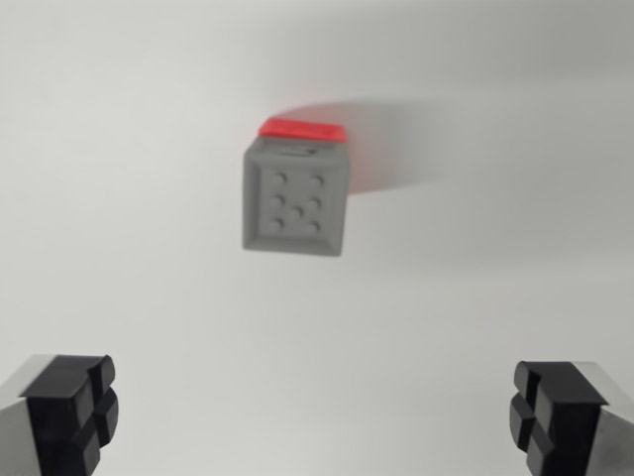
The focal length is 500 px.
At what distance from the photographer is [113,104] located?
1.157ft

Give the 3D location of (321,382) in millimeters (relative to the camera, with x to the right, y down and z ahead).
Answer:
(-3, 121, 427)

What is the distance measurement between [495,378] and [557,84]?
237 mm

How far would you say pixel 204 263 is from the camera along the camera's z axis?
392mm

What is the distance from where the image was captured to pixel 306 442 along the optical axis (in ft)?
1.470

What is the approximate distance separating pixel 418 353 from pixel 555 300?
0.381 feet

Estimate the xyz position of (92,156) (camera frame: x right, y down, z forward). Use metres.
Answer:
(-0.168, -0.060, 0.364)

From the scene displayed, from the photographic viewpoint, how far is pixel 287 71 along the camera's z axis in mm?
345

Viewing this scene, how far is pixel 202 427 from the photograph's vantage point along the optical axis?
1.453ft

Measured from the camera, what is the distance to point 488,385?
1.404 feet

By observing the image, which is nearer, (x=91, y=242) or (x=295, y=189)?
(x=295, y=189)

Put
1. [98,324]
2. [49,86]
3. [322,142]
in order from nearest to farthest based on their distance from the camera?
1. [322,142]
2. [49,86]
3. [98,324]

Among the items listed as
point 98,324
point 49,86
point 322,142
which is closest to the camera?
point 322,142

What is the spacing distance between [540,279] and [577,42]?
173mm

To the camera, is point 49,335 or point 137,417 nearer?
point 49,335

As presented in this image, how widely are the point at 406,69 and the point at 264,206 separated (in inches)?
5.96

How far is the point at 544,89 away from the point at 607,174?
0.263ft

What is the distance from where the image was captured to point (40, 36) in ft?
1.109

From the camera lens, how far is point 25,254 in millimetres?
389

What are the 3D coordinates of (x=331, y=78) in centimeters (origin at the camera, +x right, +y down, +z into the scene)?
(0.4, -11.1, 34.6)

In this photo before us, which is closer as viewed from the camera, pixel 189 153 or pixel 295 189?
pixel 295 189

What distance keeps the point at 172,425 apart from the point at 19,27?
331 millimetres

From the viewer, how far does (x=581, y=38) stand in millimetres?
338
